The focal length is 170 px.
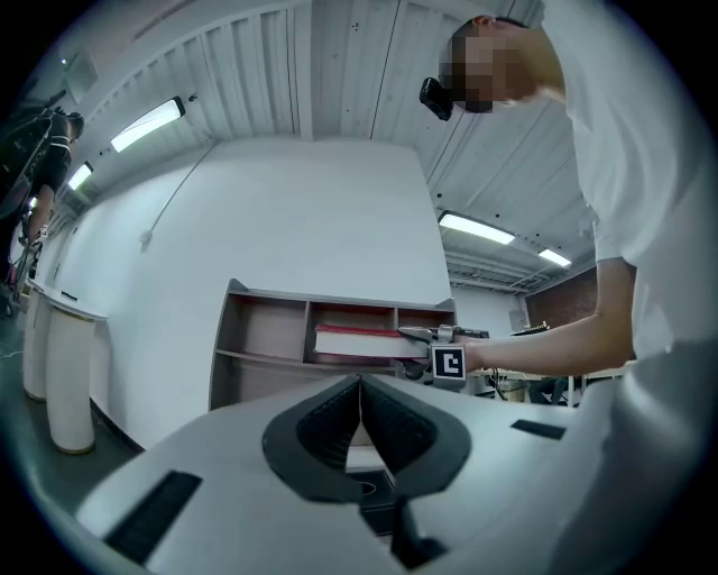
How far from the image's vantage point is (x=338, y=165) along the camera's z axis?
1.080 metres

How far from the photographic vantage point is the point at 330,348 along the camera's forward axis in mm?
324

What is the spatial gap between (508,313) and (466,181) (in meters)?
3.687

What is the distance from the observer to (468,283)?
11.059 ft

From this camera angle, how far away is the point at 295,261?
768 mm

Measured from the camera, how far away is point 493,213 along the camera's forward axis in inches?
75.57

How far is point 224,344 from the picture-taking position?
510mm

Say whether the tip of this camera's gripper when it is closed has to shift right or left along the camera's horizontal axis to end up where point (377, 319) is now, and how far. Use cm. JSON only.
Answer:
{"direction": "right", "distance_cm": 7.0}

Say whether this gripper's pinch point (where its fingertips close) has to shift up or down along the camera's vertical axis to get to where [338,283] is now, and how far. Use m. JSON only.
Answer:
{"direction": "up", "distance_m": 0.075}

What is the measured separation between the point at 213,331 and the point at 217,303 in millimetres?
131

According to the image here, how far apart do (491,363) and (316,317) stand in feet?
1.982

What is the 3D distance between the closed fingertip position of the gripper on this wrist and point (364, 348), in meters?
0.232

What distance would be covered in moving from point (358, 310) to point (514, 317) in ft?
15.838

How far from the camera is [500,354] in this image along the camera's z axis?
20.0 centimetres

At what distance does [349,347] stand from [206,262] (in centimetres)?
90.9

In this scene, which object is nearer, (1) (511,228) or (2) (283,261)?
(2) (283,261)

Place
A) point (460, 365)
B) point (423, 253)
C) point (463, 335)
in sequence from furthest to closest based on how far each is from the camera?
point (423, 253) > point (463, 335) > point (460, 365)

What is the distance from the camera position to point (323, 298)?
70.8cm

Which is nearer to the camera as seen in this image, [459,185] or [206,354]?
[206,354]

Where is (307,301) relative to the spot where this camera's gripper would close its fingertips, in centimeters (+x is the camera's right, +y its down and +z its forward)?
(-18.4, -0.8, 45.7)

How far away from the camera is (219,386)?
451mm

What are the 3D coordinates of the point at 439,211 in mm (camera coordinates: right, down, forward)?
(1091, -1048, 2063)

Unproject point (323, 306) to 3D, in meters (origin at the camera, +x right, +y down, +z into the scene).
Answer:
(-0.132, 0.065, 0.616)

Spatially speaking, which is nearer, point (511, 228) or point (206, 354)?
point (206, 354)

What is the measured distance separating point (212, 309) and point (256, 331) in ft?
0.885

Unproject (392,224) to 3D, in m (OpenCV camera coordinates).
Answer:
(0.187, -0.367, 0.917)

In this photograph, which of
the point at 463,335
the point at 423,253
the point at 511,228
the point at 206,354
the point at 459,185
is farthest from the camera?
the point at 511,228
